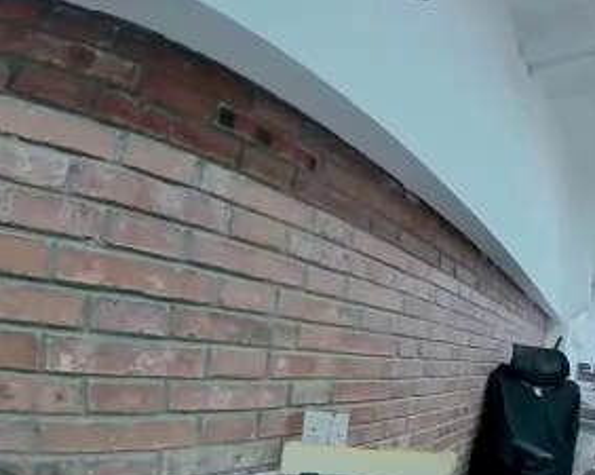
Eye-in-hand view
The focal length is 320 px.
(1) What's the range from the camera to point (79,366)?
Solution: around 345 millimetres
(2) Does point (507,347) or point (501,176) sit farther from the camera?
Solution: point (507,347)
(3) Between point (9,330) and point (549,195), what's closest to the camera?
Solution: point (9,330)
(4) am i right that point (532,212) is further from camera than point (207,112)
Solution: yes
